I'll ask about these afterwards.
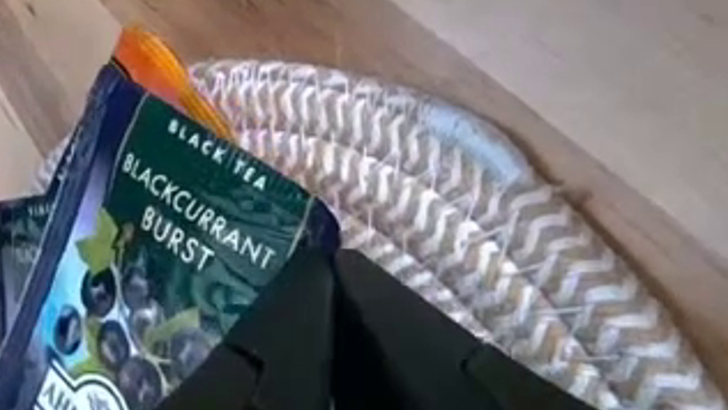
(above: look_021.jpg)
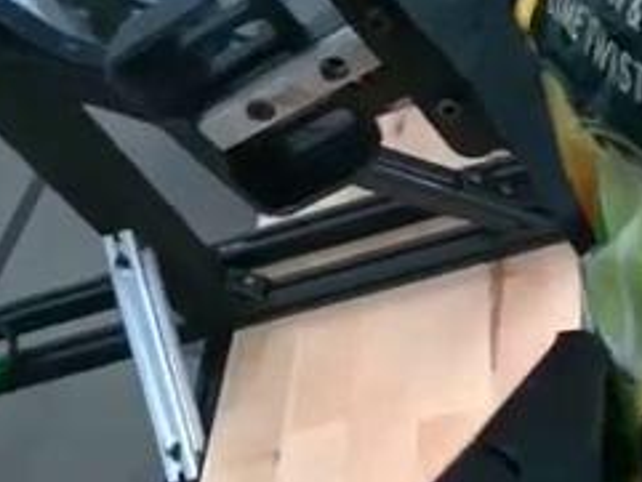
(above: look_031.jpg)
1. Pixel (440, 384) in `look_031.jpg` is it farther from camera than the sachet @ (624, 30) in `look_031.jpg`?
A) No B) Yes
B)
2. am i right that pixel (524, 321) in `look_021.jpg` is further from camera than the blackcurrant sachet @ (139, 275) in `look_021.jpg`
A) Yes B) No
B)
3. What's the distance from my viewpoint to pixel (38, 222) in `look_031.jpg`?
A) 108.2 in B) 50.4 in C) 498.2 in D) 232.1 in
A)
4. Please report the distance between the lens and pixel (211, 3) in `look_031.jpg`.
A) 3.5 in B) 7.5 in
B)
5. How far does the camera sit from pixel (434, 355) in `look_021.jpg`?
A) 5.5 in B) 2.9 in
B)
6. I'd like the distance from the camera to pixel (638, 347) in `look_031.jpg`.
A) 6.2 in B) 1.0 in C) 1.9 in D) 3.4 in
D)
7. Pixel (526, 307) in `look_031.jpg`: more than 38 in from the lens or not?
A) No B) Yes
A)
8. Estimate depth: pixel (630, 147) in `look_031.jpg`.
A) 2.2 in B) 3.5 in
B)
